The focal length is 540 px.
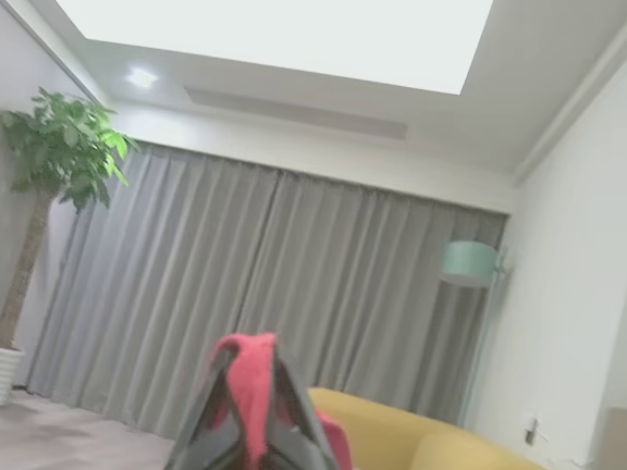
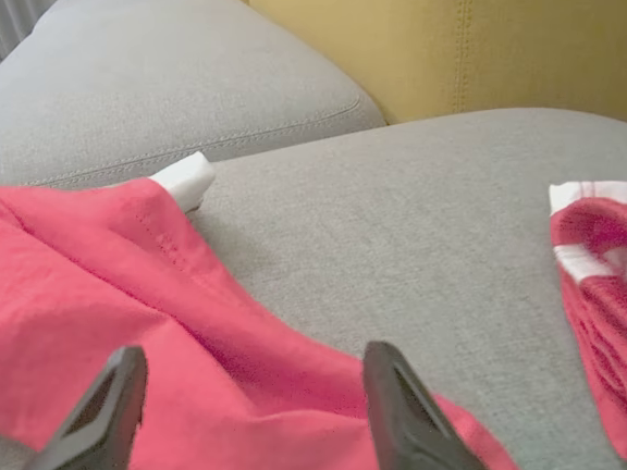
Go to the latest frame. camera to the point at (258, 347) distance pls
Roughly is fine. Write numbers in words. Sixteen centimetres.
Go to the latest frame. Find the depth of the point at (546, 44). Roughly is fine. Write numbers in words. Fifty-two centimetres.
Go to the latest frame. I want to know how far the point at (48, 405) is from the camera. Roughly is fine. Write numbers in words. Fifteen centimetres.
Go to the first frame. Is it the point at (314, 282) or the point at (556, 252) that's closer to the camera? The point at (556, 252).
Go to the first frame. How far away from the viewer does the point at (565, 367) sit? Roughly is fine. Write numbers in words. One hundred ninety-one centimetres.
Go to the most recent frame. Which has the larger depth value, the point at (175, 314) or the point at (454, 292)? The point at (454, 292).
